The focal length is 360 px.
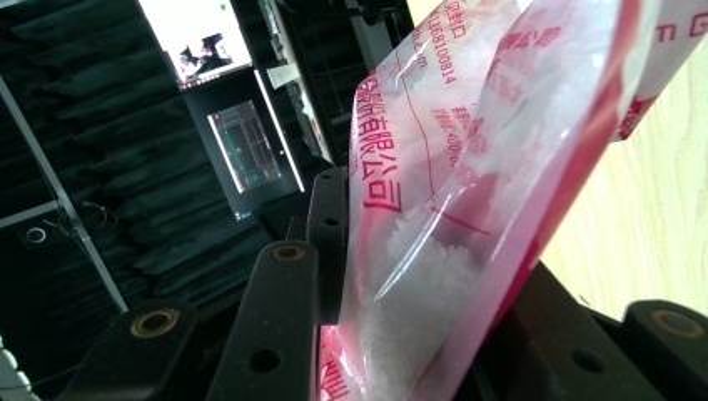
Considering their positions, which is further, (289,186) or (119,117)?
(119,117)

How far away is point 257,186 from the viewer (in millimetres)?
1806

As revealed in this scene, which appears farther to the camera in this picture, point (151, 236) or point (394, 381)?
point (151, 236)

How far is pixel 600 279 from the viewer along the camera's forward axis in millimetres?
343

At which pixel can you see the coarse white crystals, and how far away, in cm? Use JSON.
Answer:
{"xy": [434, 269], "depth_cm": 7.0}

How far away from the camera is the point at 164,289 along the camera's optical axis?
2223 millimetres

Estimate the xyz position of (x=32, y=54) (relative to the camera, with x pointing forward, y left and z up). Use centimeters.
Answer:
(188.9, 168.4, 76.8)

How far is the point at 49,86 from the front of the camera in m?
1.928

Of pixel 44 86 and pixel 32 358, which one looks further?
pixel 32 358

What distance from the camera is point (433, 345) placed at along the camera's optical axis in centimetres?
6.7

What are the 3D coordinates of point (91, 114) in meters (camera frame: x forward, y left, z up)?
(1.981, 1.448, 0.475)

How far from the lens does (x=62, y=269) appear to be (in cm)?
209.6

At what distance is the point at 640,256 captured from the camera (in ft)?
0.944

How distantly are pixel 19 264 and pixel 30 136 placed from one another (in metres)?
0.742

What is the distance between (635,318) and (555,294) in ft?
0.038

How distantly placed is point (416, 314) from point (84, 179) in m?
2.503

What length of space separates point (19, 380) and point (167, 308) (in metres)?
2.899

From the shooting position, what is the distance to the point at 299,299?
6.2 centimetres
